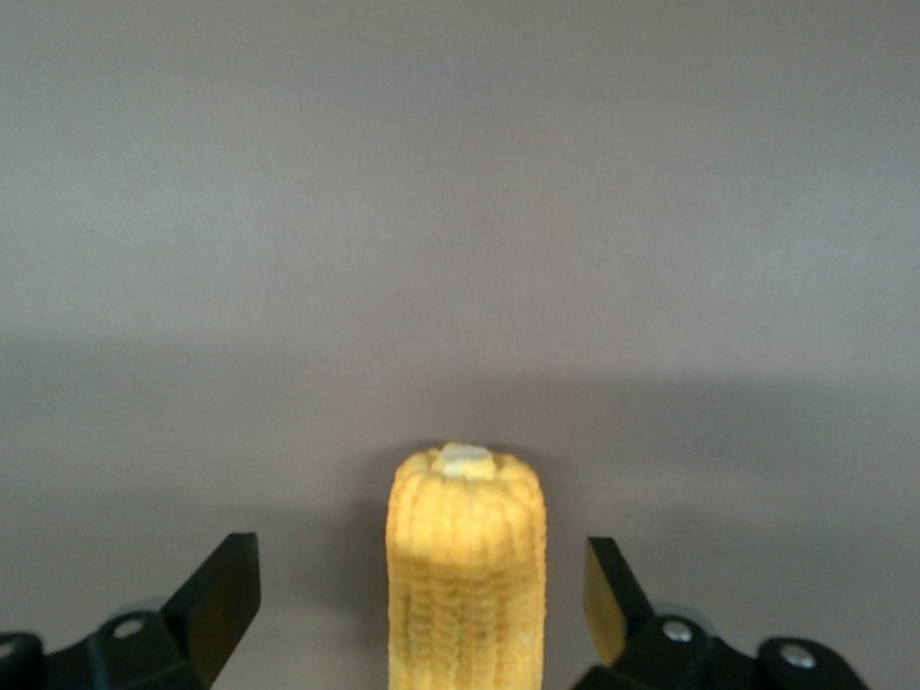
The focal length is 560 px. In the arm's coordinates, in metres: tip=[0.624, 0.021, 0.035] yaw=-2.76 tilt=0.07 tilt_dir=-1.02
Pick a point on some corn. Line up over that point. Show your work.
Corn: at (467, 513)
Where the gripper would land: (427, 546)
Gap right in the picture ≈ 0.012 m
Gap up in the picture ≈ 0.009 m
Picture right, in the arm's axes = (cos(yaw), sin(yaw)) = (cos(-2.76), sin(-2.76)) = (-0.928, -0.372)
Picture up, in the arm's axes = (-sin(yaw), cos(yaw)) = (0.372, -0.928)
Move = gap right × picture right + gap up × picture up = 0.012 × (-0.928, -0.372) + 0.009 × (0.372, -0.928) = (-0.008, -0.013) m
Target = tip + move = (0.624, 0.021) + (-0.008, -0.013) = (0.616, 0.008) m
Distance to move = √((-0.008)² + (-0.013)²) = 0.015 m
Already lined up (within 0.02 m)? 0.015 < 0.02, so yes
